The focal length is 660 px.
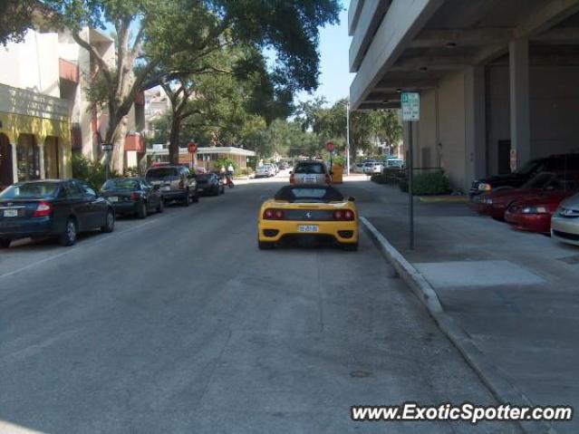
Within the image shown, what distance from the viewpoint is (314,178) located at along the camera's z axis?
90.1 ft

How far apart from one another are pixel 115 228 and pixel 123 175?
1512 centimetres

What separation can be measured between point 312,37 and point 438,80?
7486mm

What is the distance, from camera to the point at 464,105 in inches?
1074

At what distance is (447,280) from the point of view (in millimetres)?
9545

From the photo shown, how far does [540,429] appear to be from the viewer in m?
4.46

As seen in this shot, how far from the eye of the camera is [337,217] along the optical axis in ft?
41.3

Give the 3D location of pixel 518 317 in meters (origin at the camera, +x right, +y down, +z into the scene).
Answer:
(2.56, 1.12, 7.42)

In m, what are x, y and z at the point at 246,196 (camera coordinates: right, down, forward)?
(-2.20, -1.06, 33.63)

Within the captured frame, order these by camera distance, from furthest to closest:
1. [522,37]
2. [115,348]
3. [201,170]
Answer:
[201,170]
[522,37]
[115,348]

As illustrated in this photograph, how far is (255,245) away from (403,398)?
9205 millimetres

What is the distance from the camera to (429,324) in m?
7.58

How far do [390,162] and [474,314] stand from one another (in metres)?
61.5

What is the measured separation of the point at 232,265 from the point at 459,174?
60.9 ft

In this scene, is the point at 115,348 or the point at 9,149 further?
the point at 9,149

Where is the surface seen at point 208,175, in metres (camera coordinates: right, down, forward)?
(-4.27, -2.21, 35.19)

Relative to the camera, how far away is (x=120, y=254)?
43.8 ft

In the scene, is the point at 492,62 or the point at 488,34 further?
the point at 492,62

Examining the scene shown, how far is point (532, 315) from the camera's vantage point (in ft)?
24.5

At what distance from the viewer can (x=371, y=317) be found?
796 cm

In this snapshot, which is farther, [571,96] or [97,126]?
[97,126]

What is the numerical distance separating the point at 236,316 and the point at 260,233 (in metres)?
5.15

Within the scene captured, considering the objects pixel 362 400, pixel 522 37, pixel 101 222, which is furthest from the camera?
pixel 522 37
